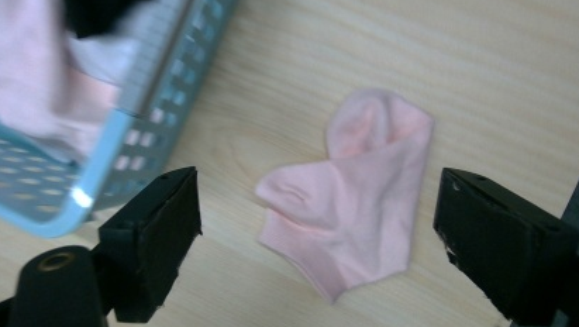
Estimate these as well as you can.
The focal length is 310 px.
(1) what is distance of point 13,195 to the camera
Solution: roughly 148 mm
(2) What's the as-the-crow-flies distance from point 255,71 to point 13,195?
Solution: roughly 150 mm
(3) I need to know if point 381,172 is closer than 100 mm to the camera. Yes or no?
Solution: no
(4) What is the distance between the camera and point 379,103?
Solution: roughly 202 mm
(5) Can you estimate how far point 48,89 is from point 379,103?
Solution: roughly 201 mm
(6) Estimate the camera's range to point 459,164.
Solution: roughly 197 mm
